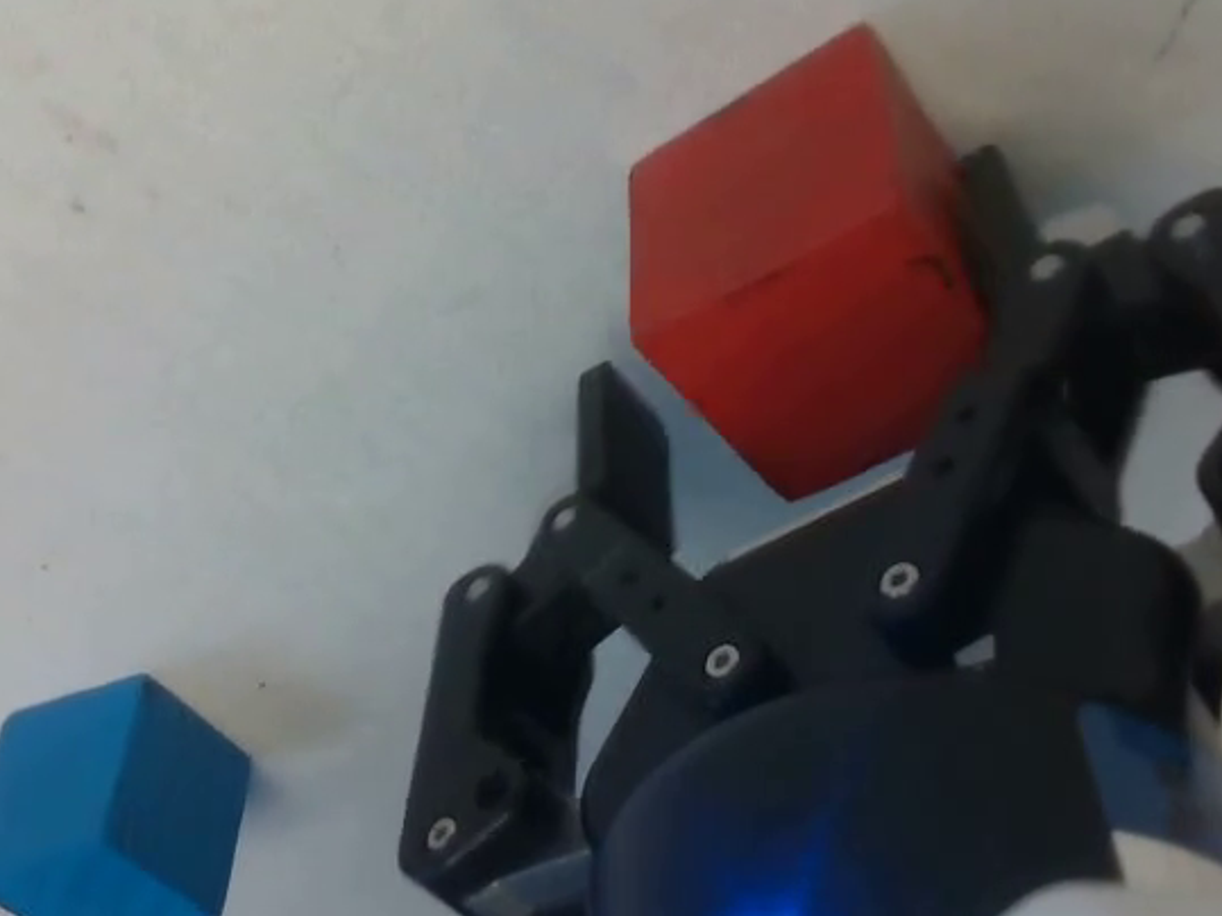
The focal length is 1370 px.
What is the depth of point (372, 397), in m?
0.30
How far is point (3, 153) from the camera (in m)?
0.25
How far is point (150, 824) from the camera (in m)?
0.36
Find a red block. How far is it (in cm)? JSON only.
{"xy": [803, 293], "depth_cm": 20.9}
